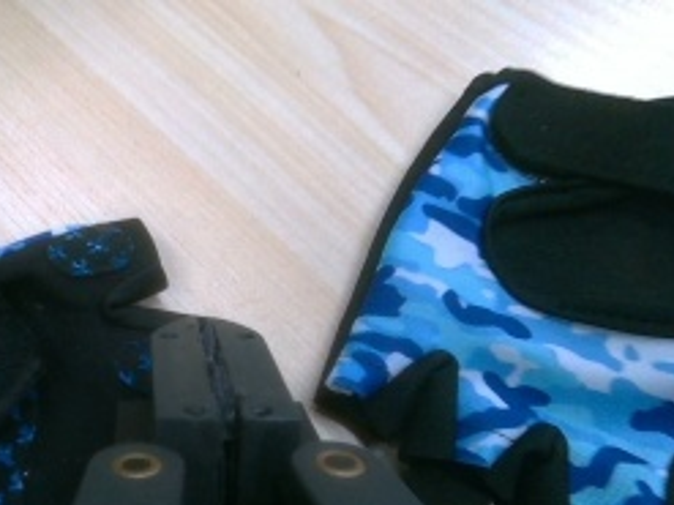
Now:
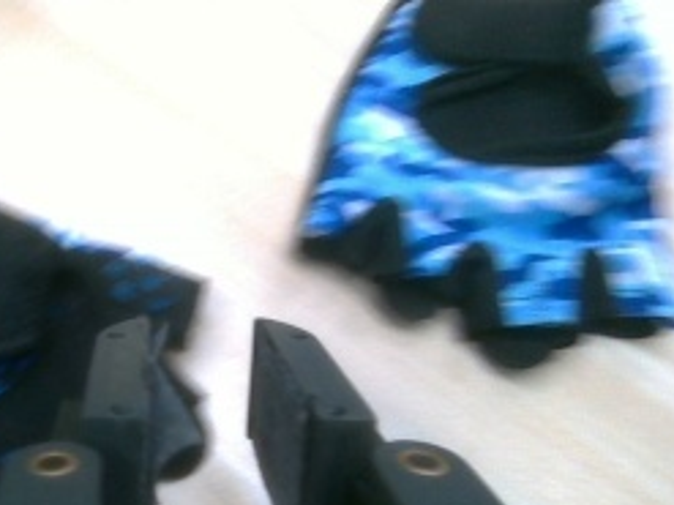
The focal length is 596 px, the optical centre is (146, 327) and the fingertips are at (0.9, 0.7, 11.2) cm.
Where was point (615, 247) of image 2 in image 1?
out of view
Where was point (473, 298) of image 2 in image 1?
[535, 501]
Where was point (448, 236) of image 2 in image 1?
[511, 412]
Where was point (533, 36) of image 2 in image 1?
[650, 155]
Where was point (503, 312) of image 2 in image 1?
out of view
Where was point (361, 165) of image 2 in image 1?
[409, 300]
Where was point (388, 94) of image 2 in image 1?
[455, 206]
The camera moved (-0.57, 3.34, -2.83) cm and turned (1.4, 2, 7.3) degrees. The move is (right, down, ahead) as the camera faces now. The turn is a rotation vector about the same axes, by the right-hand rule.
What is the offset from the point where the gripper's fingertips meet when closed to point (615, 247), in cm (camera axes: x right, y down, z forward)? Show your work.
Match in image 1: out of view, so can't triangulate
Depth ≈ 14.6 cm
Right of the camera = (x - centre x) * depth / focal length = (615 - 146) * 14.6 / 596 = 11.5 cm
Down from the camera = (y - centre y) * depth / focal length = (247 - 327) * 14.6 / 596 = -2.0 cm
From the fingertips = (right, down, depth) - fingertips = (11.5, -2.0, 14.6) - (0.9, 0.7, 11.2) = (10.6, -2.7, 3.4) cm
Between the fingers? no
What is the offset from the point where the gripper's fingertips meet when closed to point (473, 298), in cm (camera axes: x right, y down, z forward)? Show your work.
Match in image 1: (535, 501)
Lens distortion: small
Without the rotation = (535, 501) rotated by (-1.4, -2, -7.3) degrees = (528, 464)
Parallax in y = 464 - 298 = 166 px
Pixels from centre = 464 - 327 = 137 px
Depth = (focal length * move down - pixels from centre * move ahead) / parallax = (596 * 3.34 - 137 * (-2.83)) / 166 = (1990.64 - (-387.71)) / 166 = 2378.35 / 166 = 14.3 cm
Right of the camera = (x - centre x) * depth / focal length = (473 - 146) * 14.3 / 596 = 7.8 cm
Down from the camera = (y - centre y) * depth / focal length = (298 - 327) * 14.3 / 596 = -0.7 cm
From the fingertips = (right, down, depth) - fingertips = (7.8, -0.7, 14.3) - (0.9, 0.7, 11.2) = (6.9, -1.4, 3.1) cm
Between the fingers? no
